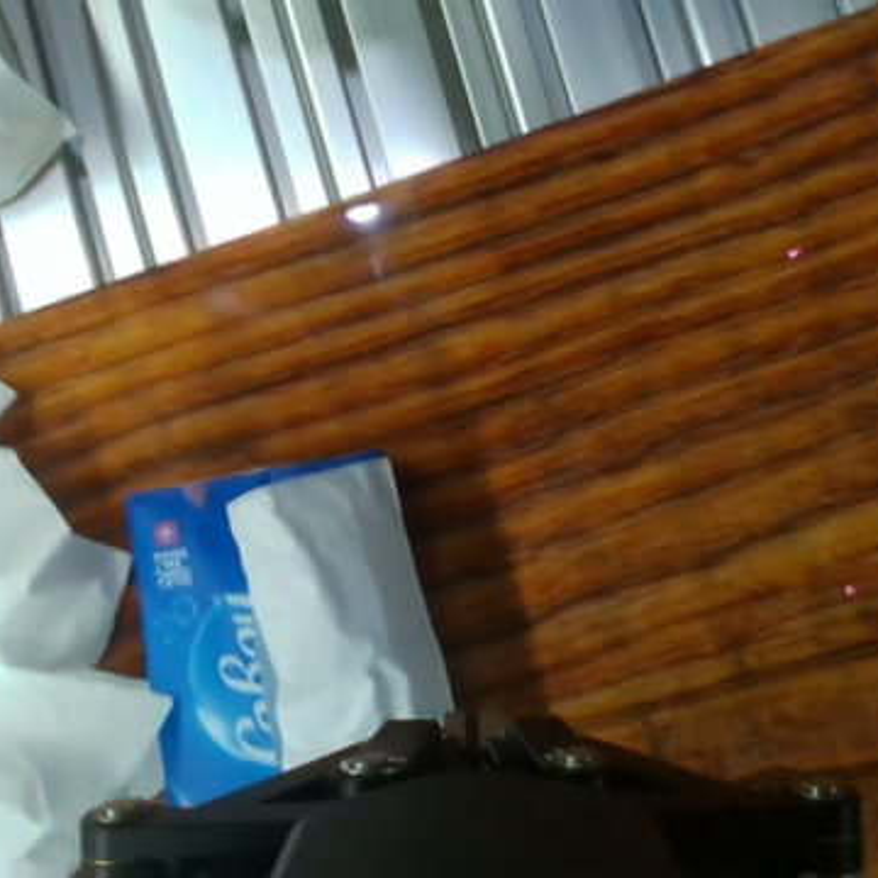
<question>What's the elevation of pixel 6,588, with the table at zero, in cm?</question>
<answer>4 centimetres</answer>
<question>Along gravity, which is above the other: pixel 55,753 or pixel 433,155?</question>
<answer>Pixel 55,753</answer>
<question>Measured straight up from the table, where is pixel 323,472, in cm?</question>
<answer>6 centimetres</answer>
